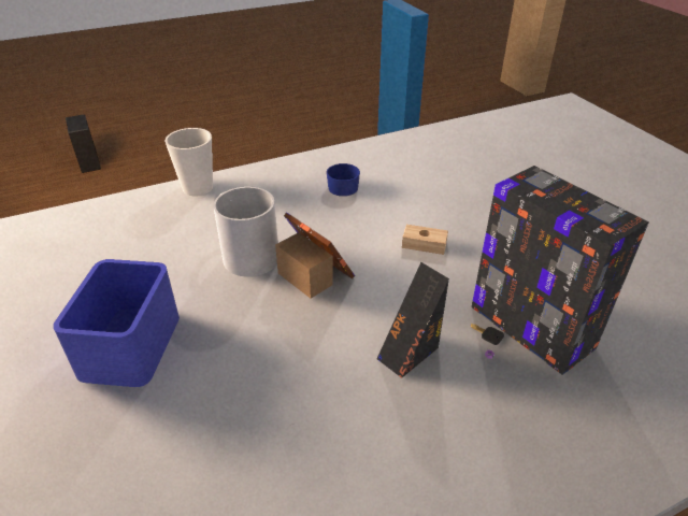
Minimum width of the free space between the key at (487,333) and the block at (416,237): 14.9cm
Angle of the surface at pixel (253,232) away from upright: 0°
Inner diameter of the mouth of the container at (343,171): 5.5cm
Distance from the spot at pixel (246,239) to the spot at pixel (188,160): 24.1cm
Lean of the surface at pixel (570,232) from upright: 1°
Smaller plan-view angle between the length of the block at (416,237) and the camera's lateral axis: 15°
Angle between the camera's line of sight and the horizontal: 39°
